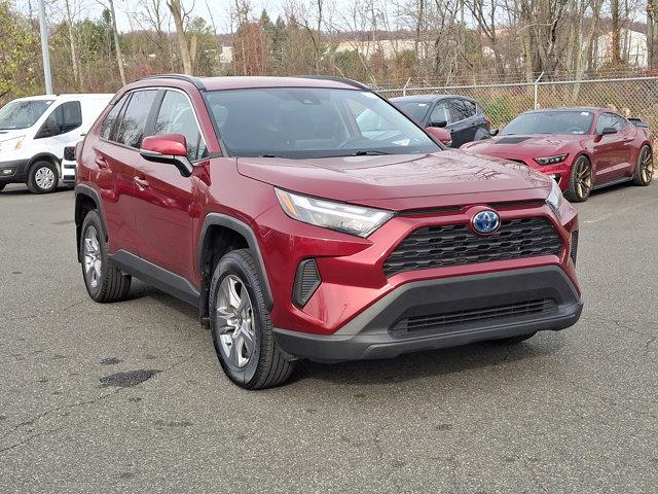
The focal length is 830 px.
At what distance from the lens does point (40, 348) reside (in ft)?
17.6

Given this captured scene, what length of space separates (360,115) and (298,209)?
5.91 ft

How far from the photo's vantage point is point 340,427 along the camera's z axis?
3.91 metres

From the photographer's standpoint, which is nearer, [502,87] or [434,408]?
[434,408]

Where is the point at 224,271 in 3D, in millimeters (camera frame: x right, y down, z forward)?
(-561, 130, 4445)

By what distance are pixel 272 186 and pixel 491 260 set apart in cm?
114

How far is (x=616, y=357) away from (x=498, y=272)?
51.8 inches

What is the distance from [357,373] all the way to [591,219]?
280 inches

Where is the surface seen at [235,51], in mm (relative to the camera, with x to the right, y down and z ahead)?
(-4849, -10153, 43094)

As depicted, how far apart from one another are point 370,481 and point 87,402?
5.73ft

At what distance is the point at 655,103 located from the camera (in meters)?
19.5

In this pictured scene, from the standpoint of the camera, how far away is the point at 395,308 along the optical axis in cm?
384

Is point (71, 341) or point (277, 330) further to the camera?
point (71, 341)

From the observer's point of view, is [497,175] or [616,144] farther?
[616,144]

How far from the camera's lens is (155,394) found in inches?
175

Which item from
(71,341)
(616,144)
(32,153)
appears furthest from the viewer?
(32,153)

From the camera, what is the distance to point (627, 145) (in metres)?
13.9

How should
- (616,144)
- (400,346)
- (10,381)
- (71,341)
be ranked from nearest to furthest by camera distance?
(400,346)
(10,381)
(71,341)
(616,144)

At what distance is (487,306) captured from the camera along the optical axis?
403cm

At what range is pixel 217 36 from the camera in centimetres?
4953

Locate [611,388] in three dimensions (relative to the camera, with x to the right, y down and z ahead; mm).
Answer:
(1481, 742, 4340)

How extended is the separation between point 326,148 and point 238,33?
38613mm

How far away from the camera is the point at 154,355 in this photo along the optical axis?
5164 millimetres
